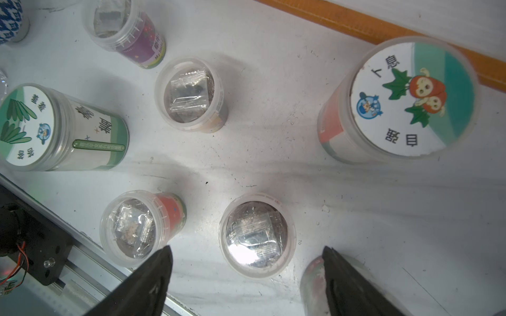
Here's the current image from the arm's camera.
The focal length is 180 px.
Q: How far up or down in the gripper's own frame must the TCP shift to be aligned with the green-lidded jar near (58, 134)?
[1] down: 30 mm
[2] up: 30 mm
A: 2
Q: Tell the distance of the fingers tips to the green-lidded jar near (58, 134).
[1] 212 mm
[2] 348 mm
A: 1
